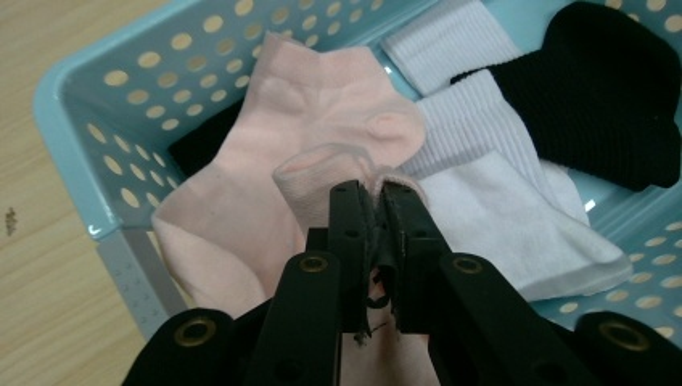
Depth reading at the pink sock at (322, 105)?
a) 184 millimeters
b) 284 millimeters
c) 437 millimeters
a) 184 millimeters

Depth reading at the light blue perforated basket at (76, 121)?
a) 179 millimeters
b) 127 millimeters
b) 127 millimeters

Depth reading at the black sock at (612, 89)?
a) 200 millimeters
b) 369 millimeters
a) 200 millimeters

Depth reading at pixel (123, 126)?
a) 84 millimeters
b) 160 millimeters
b) 160 millimeters

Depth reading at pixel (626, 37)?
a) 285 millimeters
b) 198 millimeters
b) 198 millimeters

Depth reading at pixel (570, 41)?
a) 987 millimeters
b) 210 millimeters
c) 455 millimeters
b) 210 millimeters

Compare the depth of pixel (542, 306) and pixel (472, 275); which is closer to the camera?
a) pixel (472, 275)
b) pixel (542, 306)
a) pixel (472, 275)

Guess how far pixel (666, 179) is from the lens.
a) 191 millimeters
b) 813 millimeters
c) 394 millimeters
a) 191 millimeters

